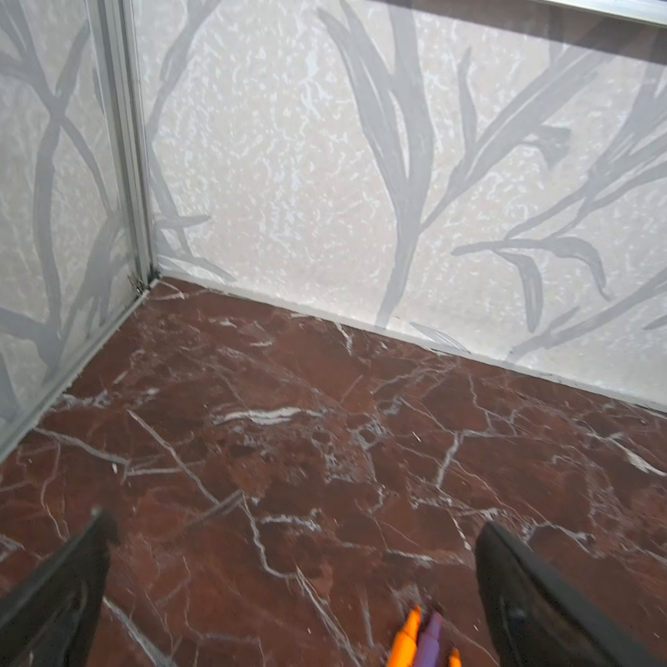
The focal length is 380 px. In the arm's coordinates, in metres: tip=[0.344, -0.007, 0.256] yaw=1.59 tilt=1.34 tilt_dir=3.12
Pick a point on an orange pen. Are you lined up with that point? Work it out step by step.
Orange pen: pixel (407, 642)
Spot straight below the gripper: below the image
Error right in the image ≈ 0.129 m
Error up in the image ≈ 0.036 m
Image right, in the arm's axes = (cos(yaw), sin(yaw)) = (cos(1.59), sin(1.59)) = (-0.019, 1.000)
Image up, in the arm's axes = (-sin(yaw), cos(yaw)) = (-1.000, -0.019)
Move = error right · image right + error up · image up = 0.129 · (-0.019, 1.000) + 0.036 · (-1.000, -0.019) = (-0.038, 0.128) m
Target = tip + move = (0.344, -0.007) + (-0.038, 0.128) = (0.306, 0.121) m
Distance to move = √((-0.038)² + 0.128²) = 0.134 m
Lined up (within 0.02 m)? 0.134 ≥ 0.02, so no
